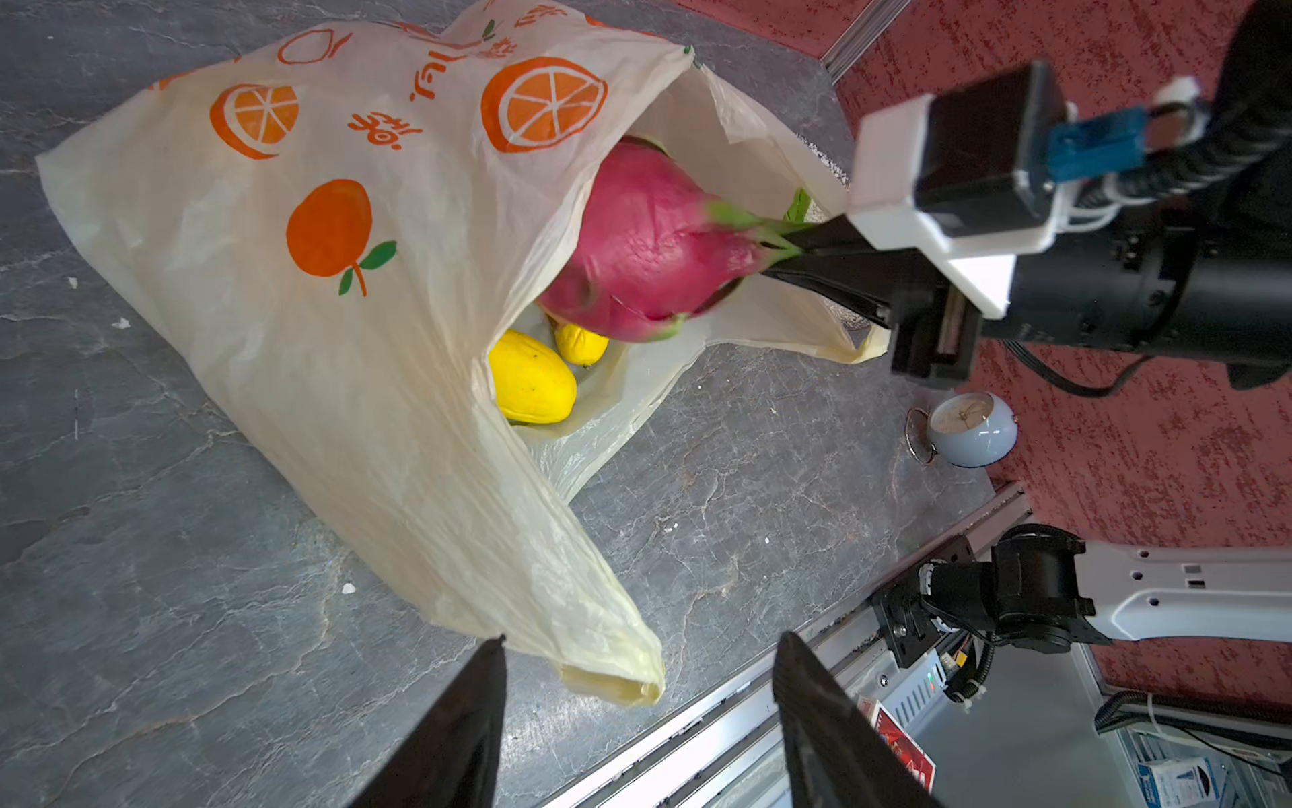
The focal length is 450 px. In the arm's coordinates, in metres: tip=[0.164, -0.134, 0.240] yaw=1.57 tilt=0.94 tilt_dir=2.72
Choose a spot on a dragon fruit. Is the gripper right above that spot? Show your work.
Dragon fruit: pixel (670, 245)
Going straight down, the gripper lands at: (462, 608)
Gap right in the picture: about 0.038 m
Gap up in the picture: about 0.142 m
Picture right, in the arm's axes = (cos(yaw), sin(yaw)) = (cos(1.57), sin(1.57)) = (0.001, 1.000)
Picture up, in the arm's axes = (-sin(yaw), cos(yaw)) = (-1.000, 0.001)
Move = gap right * picture right + gap up * picture up = 0.038 * (0.001, 1.000) + 0.142 * (-1.000, 0.001) = (-0.142, 0.038) m
Goal = tip + move = (0.164, -0.134) + (-0.142, 0.038) = (0.022, -0.096) m
Distance to move = sqrt((-0.142)^2 + 0.038^2) = 0.147 m
Lined up (within 0.02 m)? 0.147 >= 0.02, so no
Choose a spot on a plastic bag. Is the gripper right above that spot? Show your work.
Plastic bag: pixel (325, 203)
Going straight down, the gripper lands at: (462, 608)
Gap right in the picture: about -0.090 m
Gap up in the picture: about 0.140 m
Picture right, in the arm's axes = (cos(yaw), sin(yaw)) = (cos(1.57), sin(1.57)) = (0.001, 1.000)
Picture up, in the arm's axes = (-sin(yaw), cos(yaw)) = (-1.000, 0.001)
Move = gap right * picture right + gap up * picture up = -0.090 * (0.001, 1.000) + 0.140 * (-1.000, 0.001) = (-0.140, -0.090) m
Goal = tip + move = (0.164, -0.134) + (-0.140, -0.090) = (0.024, -0.224) m
Distance to move = sqrt((-0.140)^2 + (-0.090)^2) = 0.166 m
Lined up (within 0.02 m)? 0.166 >= 0.02, so no
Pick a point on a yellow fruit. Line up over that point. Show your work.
Yellow fruit: pixel (535, 385)
Going straight down, the gripper lands at: (462, 608)
Gap right in the picture: about 0.023 m
Gap up in the picture: about 0.129 m
Picture right, in the arm's axes = (cos(yaw), sin(yaw)) = (cos(1.57), sin(1.57)) = (0.001, 1.000)
Picture up, in the arm's axes = (-sin(yaw), cos(yaw)) = (-1.000, 0.001)
Move = gap right * picture right + gap up * picture up = 0.023 * (0.001, 1.000) + 0.129 * (-1.000, 0.001) = (-0.129, 0.023) m
Goal = tip + move = (0.164, -0.134) + (-0.129, 0.023) = (0.035, -0.111) m
Distance to move = sqrt((-0.129)^2 + 0.023^2) = 0.131 m
Already lined up (within 0.02 m)? 0.131 >= 0.02, so no
